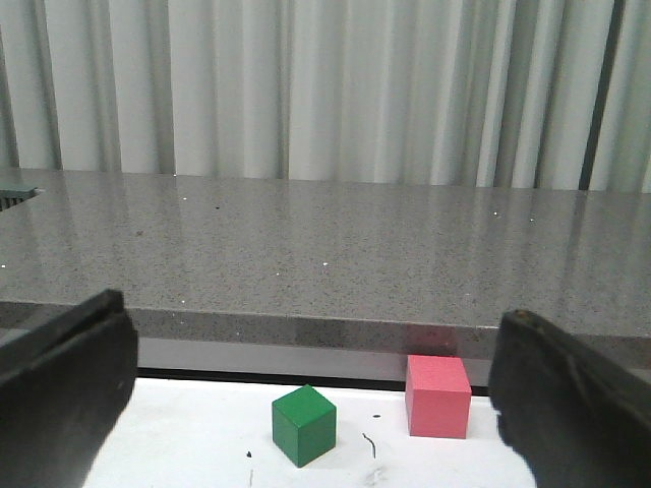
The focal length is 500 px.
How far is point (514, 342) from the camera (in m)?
0.09
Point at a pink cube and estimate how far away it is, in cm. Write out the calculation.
Pixel: (437, 395)
Endpoints: (405, 395), (470, 398)
Size in pixels = √((470 − 405)² + (398 − 395)²) = 65 px
Real size ≈ 6.7 cm
Distance from the camera = focal length × real size / size in pixels = 500 × 6.7 / 65 = 51.5 cm
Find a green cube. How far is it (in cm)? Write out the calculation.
Pixel: (303, 416)
Endpoints: (275, 441), (334, 405)
Size in pixels = √((334 − 275)² + (441 − 405)²) = 69 px
Real size ≈ 7.2 cm
Distance from the camera = focal length × real size / size in pixels = 500 × 7.2 / 69 = 52.2 cm
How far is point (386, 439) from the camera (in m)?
0.53
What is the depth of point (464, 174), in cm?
118.9
